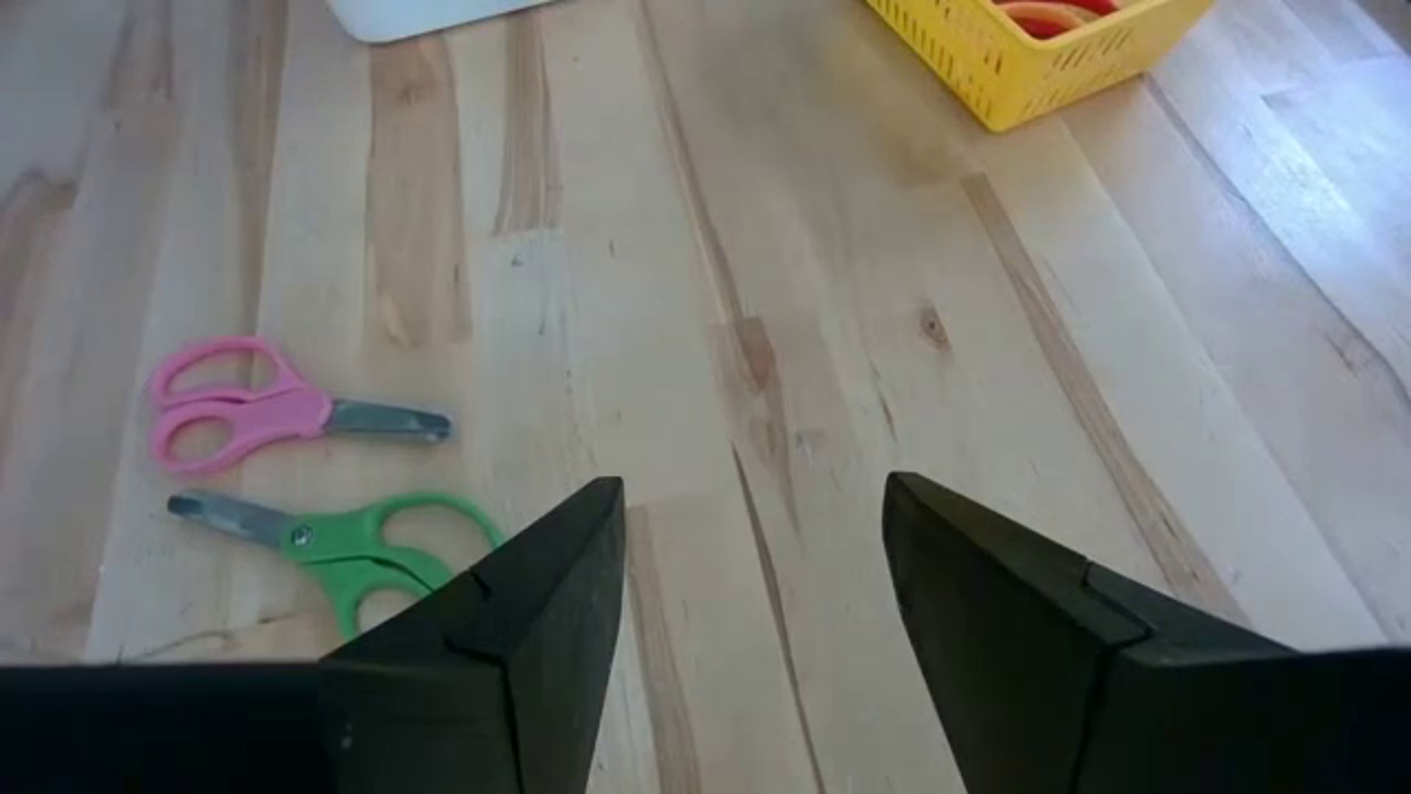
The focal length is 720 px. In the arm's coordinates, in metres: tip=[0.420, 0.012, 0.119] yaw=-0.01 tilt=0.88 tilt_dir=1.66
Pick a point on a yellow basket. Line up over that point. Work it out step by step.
Yellow basket: at (1017, 76)
Where the gripper would land: (782, 654)
Gap right in the picture: about 0.102 m
Gap up in the picture: about 0.208 m
Picture right, in the arm's axes = (cos(yaw), sin(yaw)) = (cos(-0.01), sin(-0.01)) = (1.000, -0.010)
Picture up, in the arm's axes = (-sin(yaw), cos(yaw)) = (0.010, 1.000)
Move = gap right * picture right + gap up * picture up = 0.102 * (1.000, -0.010) + 0.208 * (0.010, 1.000) = (0.104, 0.207) m
Target = tip + move = (0.420, 0.012) + (0.104, 0.207) = (0.524, 0.219) m
Distance to move = sqrt(0.104^2 + 0.207^2) = 0.232 m
Already lined up (within 0.02 m)? 0.232 >= 0.02, so no
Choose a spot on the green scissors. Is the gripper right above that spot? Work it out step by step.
Green scissors: at (331, 541)
Where the gripper would land: (782, 654)
Gap right in the picture: about -0.148 m
Gap up in the picture: about 0.036 m
Picture right, in the arm's axes = (cos(yaw), sin(yaw)) = (cos(-0.01), sin(-0.01)) = (1.000, -0.010)
Picture up, in the arm's axes = (-sin(yaw), cos(yaw)) = (0.010, 1.000)
Move = gap right * picture right + gap up * picture up = -0.148 * (1.000, -0.010) + 0.036 * (0.010, 1.000) = (-0.148, 0.037) m
Target = tip + move = (0.420, 0.012) + (-0.148, 0.037) = (0.272, 0.049) m
Distance to move = sqrt((-0.148)^2 + 0.037^2) = 0.153 m
Lined up (within 0.02 m)? 0.153 >= 0.02, so no
